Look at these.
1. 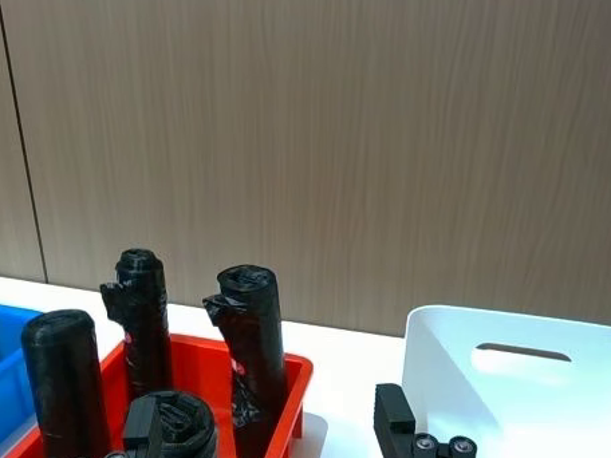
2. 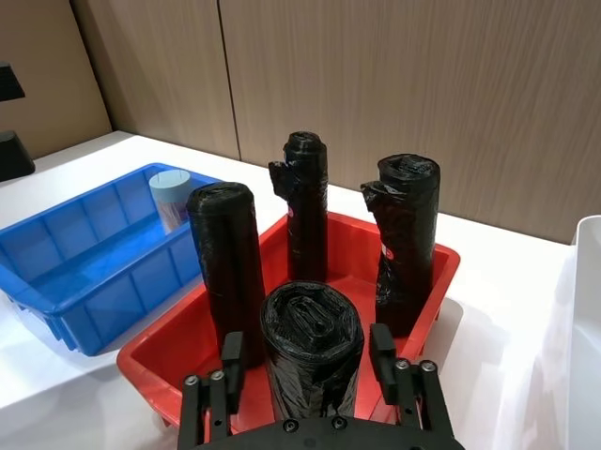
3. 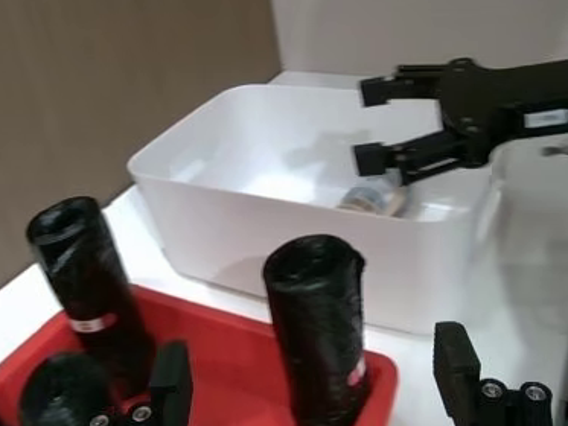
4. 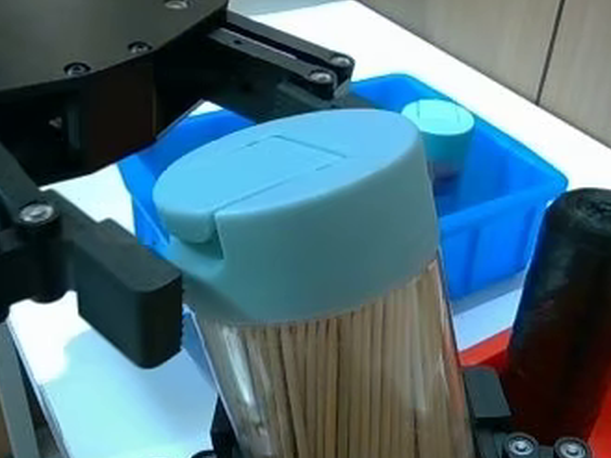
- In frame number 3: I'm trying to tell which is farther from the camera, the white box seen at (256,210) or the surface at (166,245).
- the surface at (166,245)
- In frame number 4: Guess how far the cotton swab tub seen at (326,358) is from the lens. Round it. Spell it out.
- four inches
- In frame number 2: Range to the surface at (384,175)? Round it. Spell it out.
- eleven inches
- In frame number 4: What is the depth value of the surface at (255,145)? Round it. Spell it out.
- five inches
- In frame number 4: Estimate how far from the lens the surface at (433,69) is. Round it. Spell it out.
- twenty-nine inches
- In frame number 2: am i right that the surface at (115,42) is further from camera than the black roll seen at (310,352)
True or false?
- true
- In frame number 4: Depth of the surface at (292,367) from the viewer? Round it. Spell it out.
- four inches
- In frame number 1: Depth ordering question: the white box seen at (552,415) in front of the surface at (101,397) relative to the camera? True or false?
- false
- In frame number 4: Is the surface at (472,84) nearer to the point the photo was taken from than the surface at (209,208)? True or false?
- false
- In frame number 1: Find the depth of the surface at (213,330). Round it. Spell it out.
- twenty-five inches
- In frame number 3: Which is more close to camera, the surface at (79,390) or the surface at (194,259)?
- the surface at (79,390)
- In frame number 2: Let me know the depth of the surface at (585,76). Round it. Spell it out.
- fourteen inches
